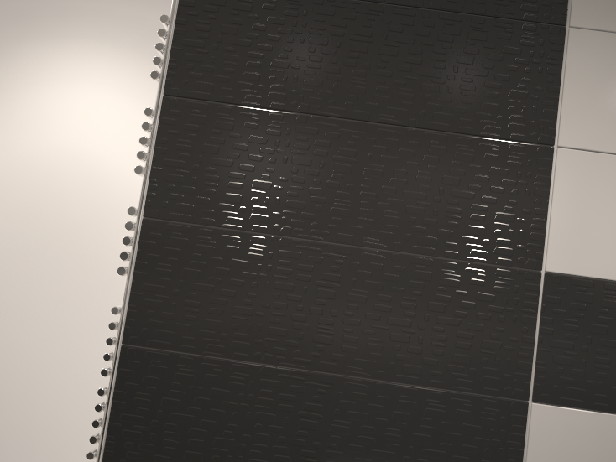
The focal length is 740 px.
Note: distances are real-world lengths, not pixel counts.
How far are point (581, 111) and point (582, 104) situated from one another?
0.06 feet

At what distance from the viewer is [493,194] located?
1636 millimetres

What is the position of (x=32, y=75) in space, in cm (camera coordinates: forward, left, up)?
(293, 108, 61)

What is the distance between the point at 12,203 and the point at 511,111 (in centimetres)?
204

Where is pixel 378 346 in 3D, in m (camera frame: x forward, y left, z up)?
(1.63, -0.15, -0.25)

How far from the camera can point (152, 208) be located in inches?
65.8

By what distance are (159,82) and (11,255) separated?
4.78ft

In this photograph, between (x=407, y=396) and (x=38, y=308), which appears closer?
(x=407, y=396)

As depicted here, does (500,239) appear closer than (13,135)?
Yes

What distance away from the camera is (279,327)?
164 cm

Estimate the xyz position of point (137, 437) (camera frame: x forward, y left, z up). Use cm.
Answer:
(165, 37, -44)

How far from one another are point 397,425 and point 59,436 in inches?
66.7

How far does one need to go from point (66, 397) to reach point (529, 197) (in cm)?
198

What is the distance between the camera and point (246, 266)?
5.43ft

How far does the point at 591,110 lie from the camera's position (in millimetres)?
1634

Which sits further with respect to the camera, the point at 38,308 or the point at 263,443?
the point at 38,308

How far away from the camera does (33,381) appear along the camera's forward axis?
2.87 metres

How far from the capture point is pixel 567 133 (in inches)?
64.3

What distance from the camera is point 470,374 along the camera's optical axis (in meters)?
1.62

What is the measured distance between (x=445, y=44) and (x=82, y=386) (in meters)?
1.94

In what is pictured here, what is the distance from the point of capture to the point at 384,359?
5.35 feet
